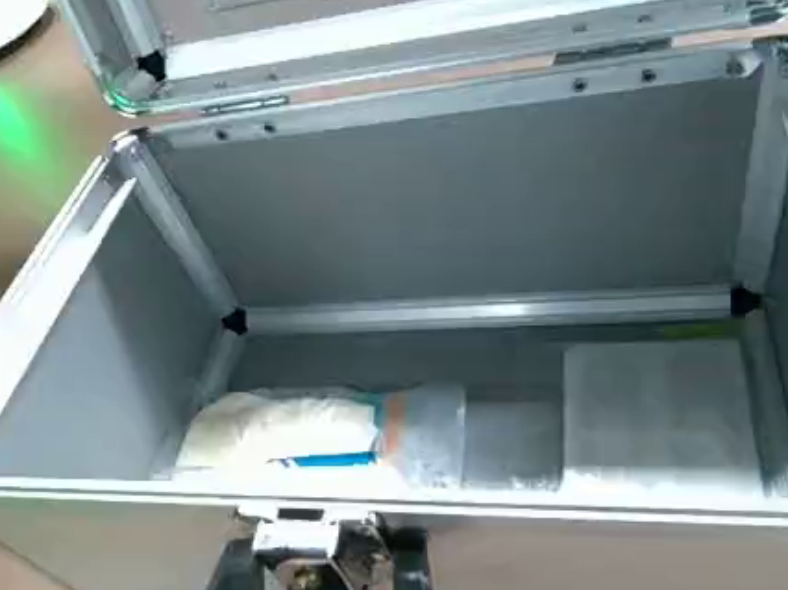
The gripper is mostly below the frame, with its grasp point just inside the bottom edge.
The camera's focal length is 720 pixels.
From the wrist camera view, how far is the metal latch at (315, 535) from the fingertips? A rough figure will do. 0.02 metres
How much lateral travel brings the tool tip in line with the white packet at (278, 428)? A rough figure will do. 0.03 metres to the left
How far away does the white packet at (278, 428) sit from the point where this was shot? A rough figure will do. 0.29 metres
